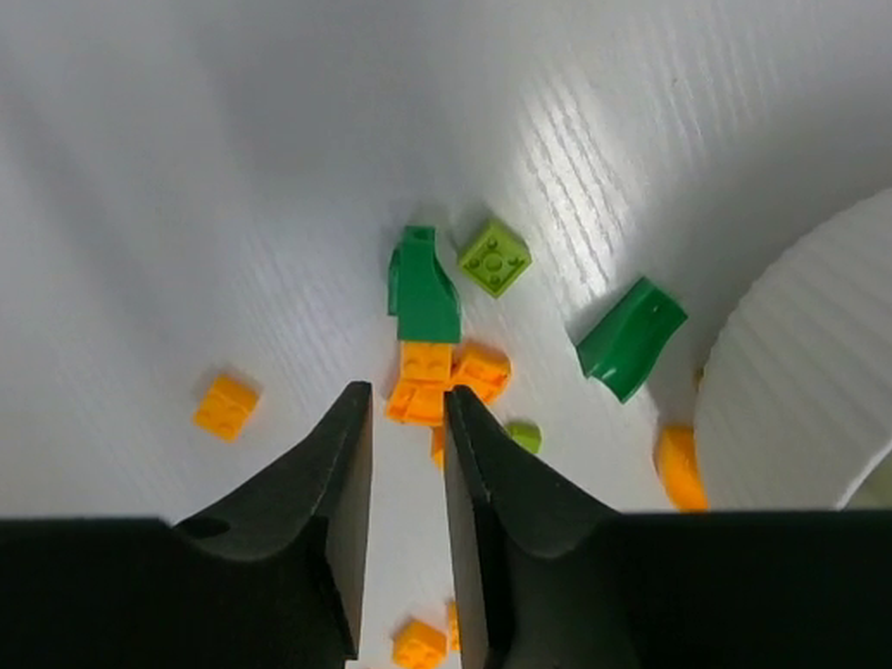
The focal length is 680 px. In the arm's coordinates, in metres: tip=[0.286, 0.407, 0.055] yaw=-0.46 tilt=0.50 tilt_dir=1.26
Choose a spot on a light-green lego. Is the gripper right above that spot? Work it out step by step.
Light-green lego: at (497, 257)
Spot straight below the gripper: (423, 304)
Error right in the image ≈ 0.022 m
Error up in the image ≈ 0.013 m
Image right, in the arm's axes = (cos(yaw), sin(yaw)) = (cos(-0.46), sin(-0.46)) = (0.896, -0.444)
Image up, in the arm's axes = (-sin(yaw), cos(yaw)) = (0.444, 0.896)
Move = error right × image right + error up × image up = 0.022 × (0.896, -0.444) + 0.013 × (0.444, 0.896) = (0.025, 0.002) m
New position = tip + move = (0.286, 0.407) + (0.025, 0.002) = (0.311, 0.409) m
Length of the move = √(0.025² + 0.002²) = 0.025 m
Lined up (within 0.02 m)? 0.025 ≥ 0.02, so no
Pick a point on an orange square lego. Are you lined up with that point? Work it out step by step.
Orange square lego: at (225, 409)
Spot straight below the gripper: (423, 304)
Error right in the image ≈ -0.067 m
Error up in the image ≈ -0.043 m
Image right, in the arm's axes = (cos(yaw), sin(yaw)) = (cos(-0.46), sin(-0.46)) = (0.896, -0.444)
Image up, in the arm's axes = (-sin(yaw), cos(yaw)) = (0.444, 0.896)
Move = error right × image right + error up × image up = -0.067 × (0.896, -0.444) + (-0.043) × (0.444, 0.896) = (-0.079, -0.009) m
New position = tip + move = (0.286, 0.407) + (-0.079, -0.009) = (0.207, 0.398) m
Length of the move = √((-0.079)² + (-0.009)²) = 0.080 m
Lined up (within 0.02 m)? 0.080 ≥ 0.02, so no
